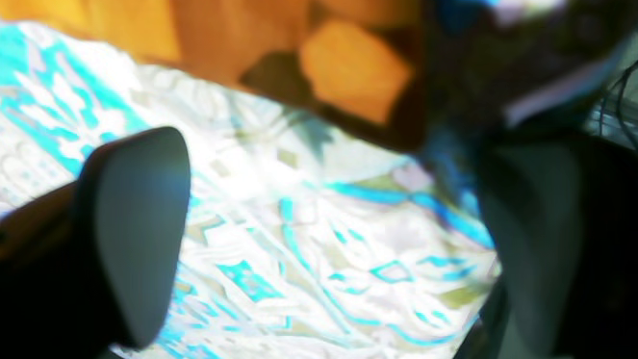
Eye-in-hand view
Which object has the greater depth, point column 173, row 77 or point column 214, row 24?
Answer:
As for point column 173, row 77 and point column 214, row 24, the farther away is point column 173, row 77.
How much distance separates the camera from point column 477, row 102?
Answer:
From the viewpoint of this photo, point column 477, row 102 is 10.6 cm away.
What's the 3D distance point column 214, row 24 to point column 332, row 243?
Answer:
The straight-line distance between point column 214, row 24 and point column 332, row 243 is 8.0 cm.
